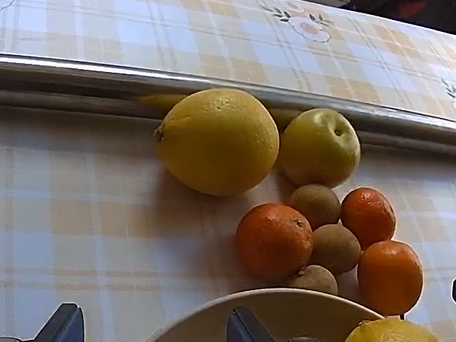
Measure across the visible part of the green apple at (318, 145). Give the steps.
True size ≈ 4.2 cm
Endpoints: (318, 183), (320, 108)
Size in pixels = sqrt((320 - 318)^2 + (183 - 108)^2) = 75 px
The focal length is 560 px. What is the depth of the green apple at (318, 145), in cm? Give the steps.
Distance = focal length * true size / size in pixels = 560 * 4.2 / 75 = 31.4 cm
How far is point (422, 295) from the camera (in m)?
0.300
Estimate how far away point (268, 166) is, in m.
0.277
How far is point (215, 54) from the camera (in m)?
0.385
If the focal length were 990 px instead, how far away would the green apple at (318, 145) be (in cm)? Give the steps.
Distance = focal length * true size / size in pixels = 990 * 4.2 / 75 = 55.4 cm
